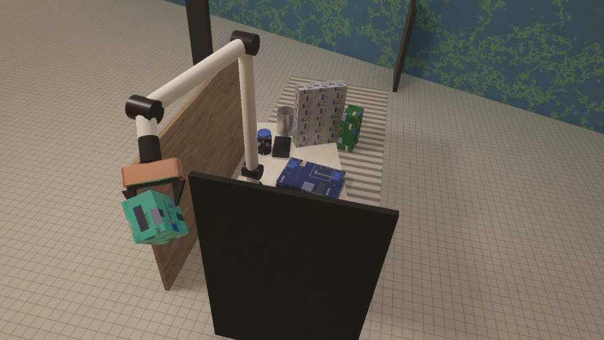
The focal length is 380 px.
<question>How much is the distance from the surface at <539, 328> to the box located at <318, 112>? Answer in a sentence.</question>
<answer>It comes to 1.42 m.</answer>
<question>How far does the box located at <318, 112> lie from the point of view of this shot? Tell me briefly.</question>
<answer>Approximately 1.59 m.</answer>
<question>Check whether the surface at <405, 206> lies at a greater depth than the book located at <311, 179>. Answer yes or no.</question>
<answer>yes</answer>
